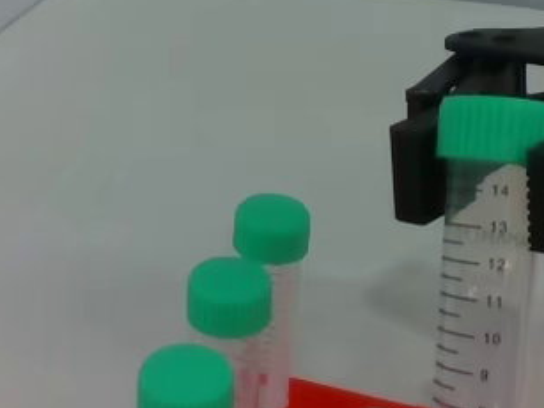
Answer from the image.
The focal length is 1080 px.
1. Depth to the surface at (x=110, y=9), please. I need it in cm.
roughly 72.6 cm
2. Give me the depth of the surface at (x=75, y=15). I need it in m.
roughly 0.712 m
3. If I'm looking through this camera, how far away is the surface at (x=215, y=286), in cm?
roughly 25.7 cm
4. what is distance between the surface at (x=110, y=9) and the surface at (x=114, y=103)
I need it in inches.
roughly 5.9 in
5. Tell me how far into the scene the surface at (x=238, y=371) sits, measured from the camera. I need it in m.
roughly 0.262 m
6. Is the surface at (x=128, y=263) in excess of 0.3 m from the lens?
yes
